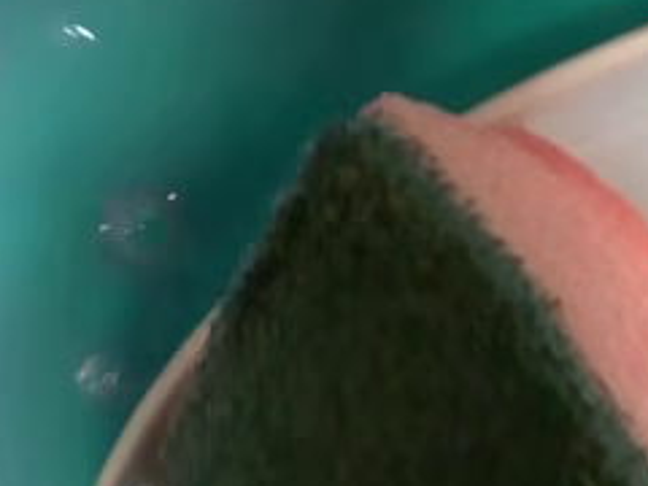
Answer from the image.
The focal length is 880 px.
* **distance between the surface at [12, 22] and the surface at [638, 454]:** 0.080 metres
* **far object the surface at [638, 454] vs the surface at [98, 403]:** the surface at [98, 403]
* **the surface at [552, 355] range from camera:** 0.068 metres
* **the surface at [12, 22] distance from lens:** 0.100 metres
